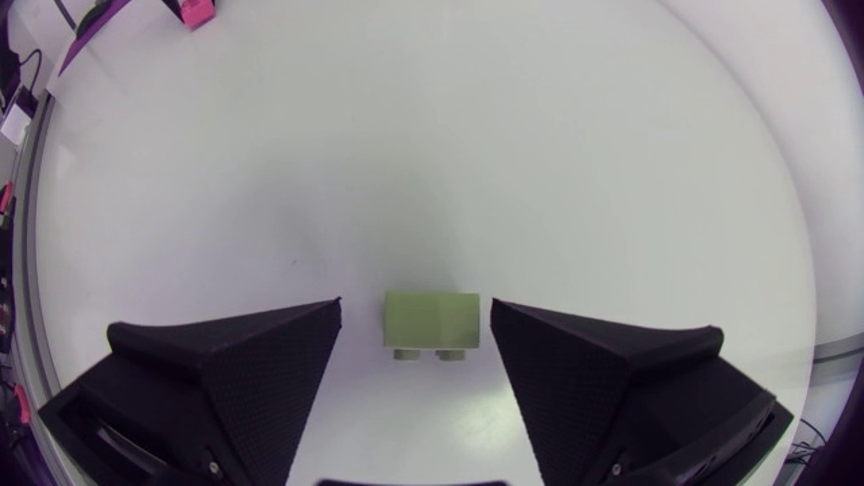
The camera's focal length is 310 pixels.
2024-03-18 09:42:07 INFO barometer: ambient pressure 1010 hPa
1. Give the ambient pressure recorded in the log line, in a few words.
1010 hPa
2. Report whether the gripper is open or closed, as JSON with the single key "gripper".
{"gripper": "open"}
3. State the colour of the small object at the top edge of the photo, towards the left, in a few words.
Bright pink
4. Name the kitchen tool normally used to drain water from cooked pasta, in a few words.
A colander
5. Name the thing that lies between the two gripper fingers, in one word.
Brick
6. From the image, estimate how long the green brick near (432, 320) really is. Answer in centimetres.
Approx. 3.2 centimeters
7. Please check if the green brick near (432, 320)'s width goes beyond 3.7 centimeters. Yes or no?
No
